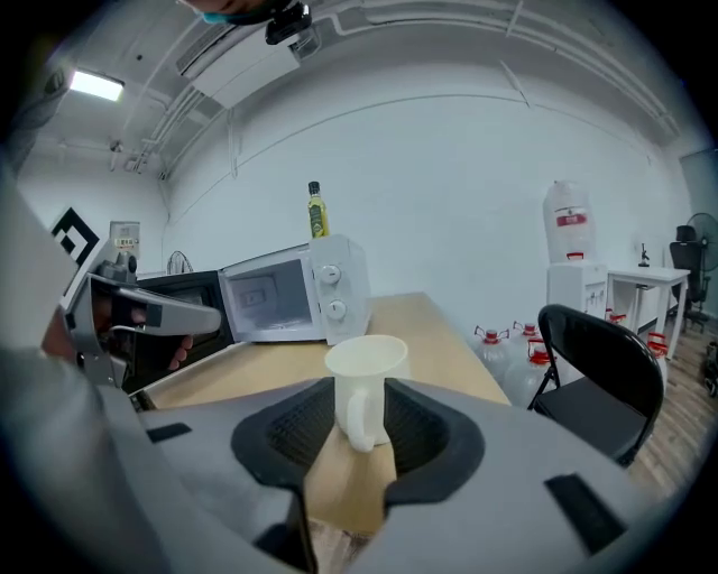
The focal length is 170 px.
**Question:** What depth would a depth sensor at the camera report for the spot at x=430, y=325? Reply in plain English.
**Answer:** Around 42.9cm.

**Question:** depth from camera for the spot at x=499, y=179
Reply in plain English.
**Answer:** That's 74.7cm.

**Question:** For the log: distance between the spot at x=327, y=266 and the spot at x=373, y=194? Reply in plain English.
**Answer:** Around 83.6cm.

**Question:** How far off is the spot at x=373, y=194 from whoever took this picture? Reply in plain English.
**Answer:** That's 95.0cm.

**Question:** Guess how far the spot at x=480, y=248 is from the lens. Reply in plain English.
**Answer:** The camera is 84.6cm from the spot at x=480, y=248.

